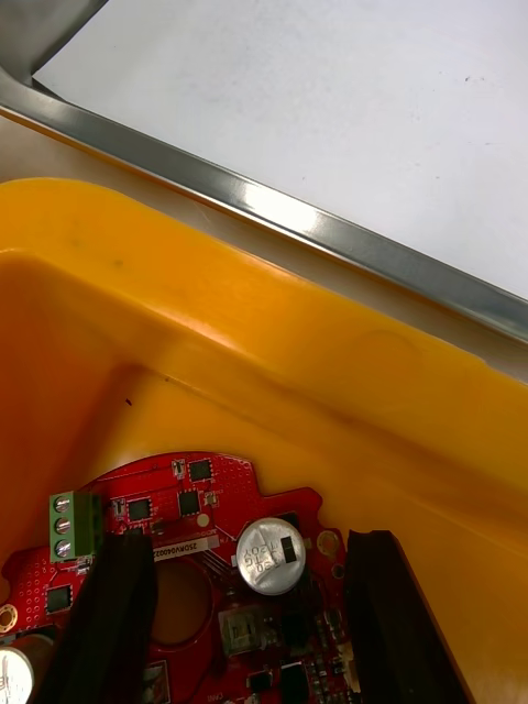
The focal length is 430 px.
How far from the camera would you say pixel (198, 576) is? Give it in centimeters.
11.2 centimeters
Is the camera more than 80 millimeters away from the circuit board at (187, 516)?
Yes
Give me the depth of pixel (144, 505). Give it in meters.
0.118 meters
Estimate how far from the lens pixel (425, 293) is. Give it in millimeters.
106 millimeters
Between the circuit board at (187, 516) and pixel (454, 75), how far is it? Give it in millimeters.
179 millimeters
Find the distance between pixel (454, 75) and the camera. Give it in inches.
6.3 inches
